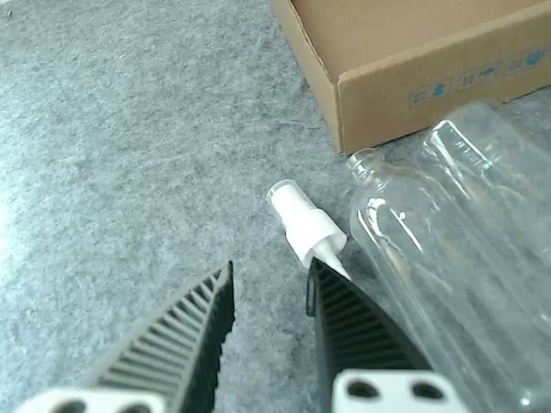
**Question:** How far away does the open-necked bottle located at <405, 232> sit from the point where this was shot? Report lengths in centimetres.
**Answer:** approximately 16.9 centimetres

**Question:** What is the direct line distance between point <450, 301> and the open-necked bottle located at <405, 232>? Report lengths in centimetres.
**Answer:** approximately 3.3 centimetres

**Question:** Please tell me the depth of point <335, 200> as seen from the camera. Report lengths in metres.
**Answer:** approximately 0.200 metres

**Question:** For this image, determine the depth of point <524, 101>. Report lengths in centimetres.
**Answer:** approximately 19.1 centimetres

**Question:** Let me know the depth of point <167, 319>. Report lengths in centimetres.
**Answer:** approximately 10.1 centimetres

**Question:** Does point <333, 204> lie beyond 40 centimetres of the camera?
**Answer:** no

